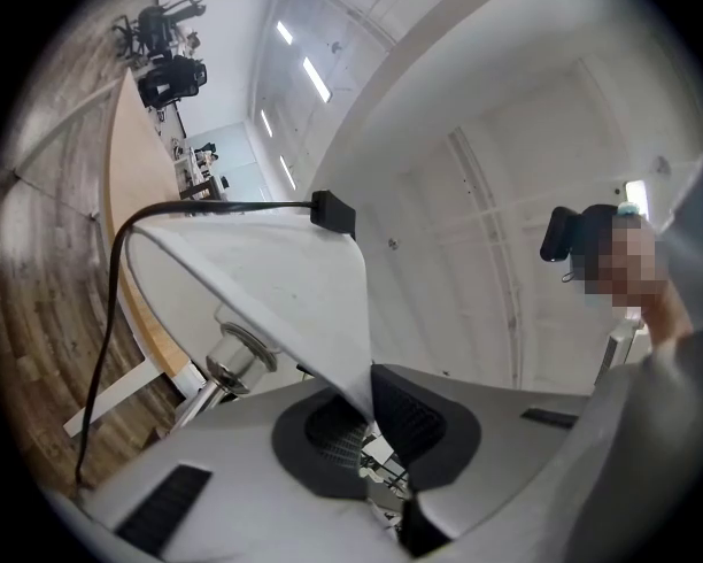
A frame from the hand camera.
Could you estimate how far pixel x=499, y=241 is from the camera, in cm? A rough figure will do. I'd say 166 cm.
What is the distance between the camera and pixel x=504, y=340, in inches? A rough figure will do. I'd estimate 87 in.
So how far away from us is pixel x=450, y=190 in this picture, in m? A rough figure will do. The camera is 1.95 m from pixel x=450, y=190.
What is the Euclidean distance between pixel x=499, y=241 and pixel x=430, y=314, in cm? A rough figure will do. The distance is about 228 cm.
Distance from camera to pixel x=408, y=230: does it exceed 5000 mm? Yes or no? No.
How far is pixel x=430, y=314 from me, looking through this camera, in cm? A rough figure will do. Approximately 360 cm.
